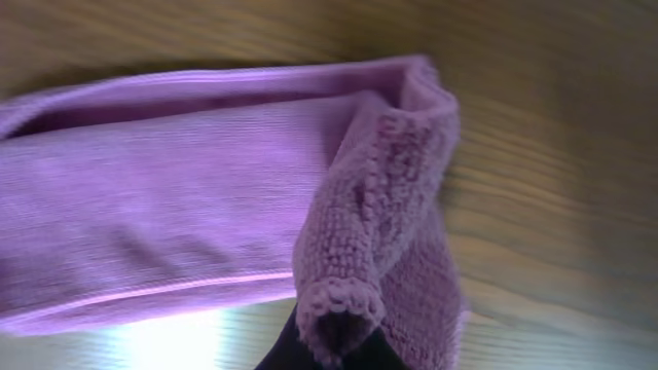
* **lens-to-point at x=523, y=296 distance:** 8.3 in
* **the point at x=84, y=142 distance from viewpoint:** 5.8 in
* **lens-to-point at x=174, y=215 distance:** 6.3 in
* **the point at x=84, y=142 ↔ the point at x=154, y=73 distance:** 1.7 in
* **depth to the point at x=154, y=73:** 5.9 in
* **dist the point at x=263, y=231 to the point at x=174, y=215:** 1.7 in
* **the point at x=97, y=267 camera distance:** 6.2 in
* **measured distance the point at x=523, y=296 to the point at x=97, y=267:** 9.6 in
